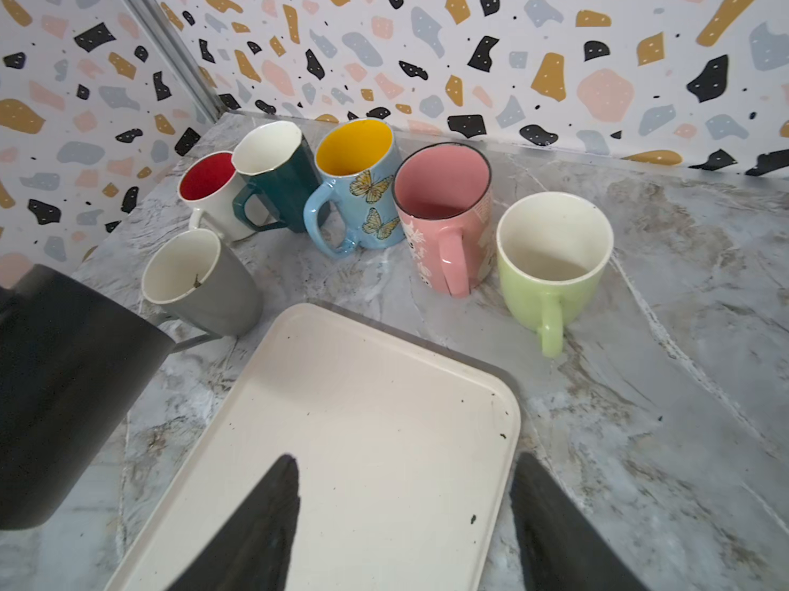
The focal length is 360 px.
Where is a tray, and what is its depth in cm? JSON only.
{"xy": [397, 425], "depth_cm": 32.0}
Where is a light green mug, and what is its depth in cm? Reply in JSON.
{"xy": [554, 234], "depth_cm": 30.9}
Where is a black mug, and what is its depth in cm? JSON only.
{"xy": [13, 409], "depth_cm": 15.7}
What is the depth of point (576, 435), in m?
0.288
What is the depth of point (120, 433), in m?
0.380
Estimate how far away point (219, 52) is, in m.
0.620
